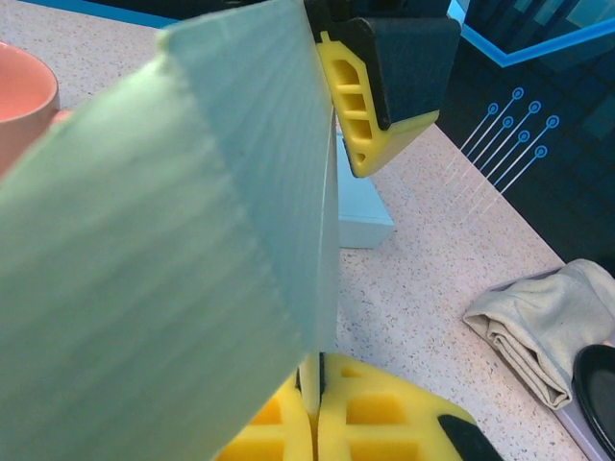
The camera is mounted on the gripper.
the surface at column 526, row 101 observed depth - 56.4 cm
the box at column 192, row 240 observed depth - 4.9 cm
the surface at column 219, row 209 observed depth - 5.1 cm
